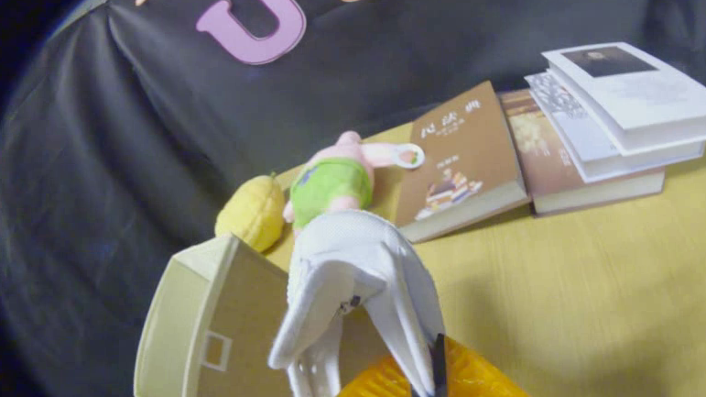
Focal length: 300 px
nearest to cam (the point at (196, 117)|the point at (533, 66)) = the point at (533, 66)
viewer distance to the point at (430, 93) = 28 inches
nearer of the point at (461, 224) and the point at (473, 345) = the point at (473, 345)
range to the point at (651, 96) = 7 inches
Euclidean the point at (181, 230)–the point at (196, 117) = 16 inches
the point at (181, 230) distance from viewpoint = 35 inches
